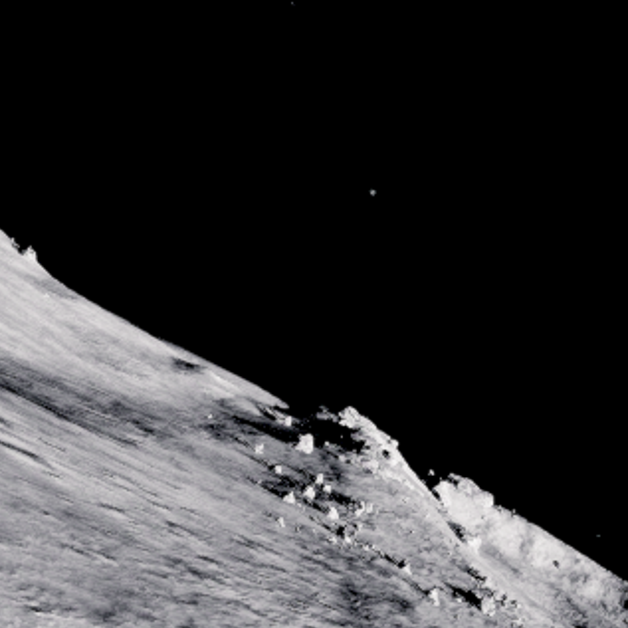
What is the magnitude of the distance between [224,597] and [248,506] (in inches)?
957

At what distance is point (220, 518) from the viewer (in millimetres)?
28051

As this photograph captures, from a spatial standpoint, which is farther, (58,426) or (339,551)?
(339,551)

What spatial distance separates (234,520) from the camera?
29952 millimetres

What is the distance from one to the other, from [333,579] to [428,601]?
1567cm

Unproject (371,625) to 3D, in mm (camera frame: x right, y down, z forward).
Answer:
(2125, 11926, 22298)

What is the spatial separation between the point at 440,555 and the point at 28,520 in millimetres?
65704

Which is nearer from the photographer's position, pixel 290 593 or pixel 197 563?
pixel 197 563

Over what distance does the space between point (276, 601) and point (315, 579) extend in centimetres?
819

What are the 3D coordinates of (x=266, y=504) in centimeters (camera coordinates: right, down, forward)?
(-340, 1410, 4509)

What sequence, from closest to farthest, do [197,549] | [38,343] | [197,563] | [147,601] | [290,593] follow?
1. [147,601]
2. [197,563]
3. [197,549]
4. [290,593]
5. [38,343]

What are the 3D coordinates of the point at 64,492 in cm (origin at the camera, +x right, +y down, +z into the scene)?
(-626, 471, 1655)

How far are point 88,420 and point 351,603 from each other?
22.0m

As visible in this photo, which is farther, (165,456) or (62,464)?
(165,456)

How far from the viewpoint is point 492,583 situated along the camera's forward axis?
71879mm

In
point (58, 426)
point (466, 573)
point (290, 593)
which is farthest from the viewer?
point (466, 573)

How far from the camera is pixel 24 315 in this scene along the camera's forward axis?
279 ft

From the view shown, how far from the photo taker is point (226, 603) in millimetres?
14835

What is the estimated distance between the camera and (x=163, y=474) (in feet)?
107

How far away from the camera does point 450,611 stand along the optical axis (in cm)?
4149

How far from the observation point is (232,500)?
3778 centimetres

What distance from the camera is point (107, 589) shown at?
11.3 meters

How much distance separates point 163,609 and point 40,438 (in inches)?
458
